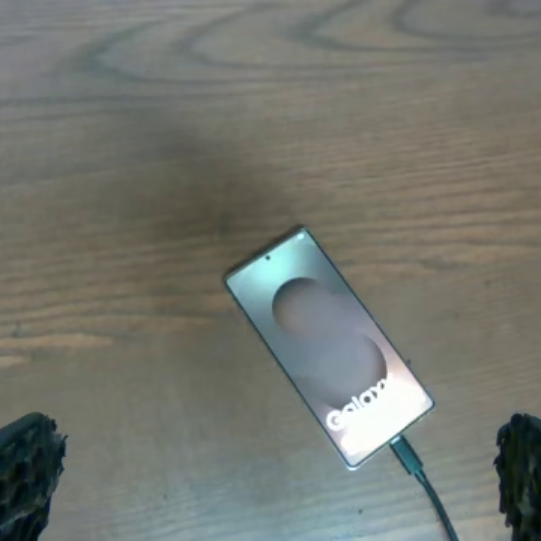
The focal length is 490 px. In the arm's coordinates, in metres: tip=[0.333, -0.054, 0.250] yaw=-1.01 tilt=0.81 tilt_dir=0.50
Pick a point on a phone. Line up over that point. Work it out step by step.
Phone: pixel (364, 395)
Where the gripper would land: (255, 446)
Offset right in the picture: about 0.076 m
Offset up in the picture: about 0.034 m
Picture right, in the arm's axes = (cos(yaw), sin(yaw)) = (cos(-1.01), sin(-1.01)) = (0.532, -0.847)
Picture up, in the arm's axes = (-sin(yaw), cos(yaw)) = (0.847, 0.532)
Move = offset right * picture right + offset up * picture up = 0.076 * (0.532, -0.847) + 0.034 * (0.847, 0.532) = (0.069, -0.046) m
Target = tip + move = (0.333, -0.054) + (0.069, -0.046) = (0.402, -0.100) m
Length of the move = sqrt(0.069^2 + (-0.046)^2) = 0.083 m
Lined up before moving (within 0.02 m)? 0.083 >= 0.02, so no
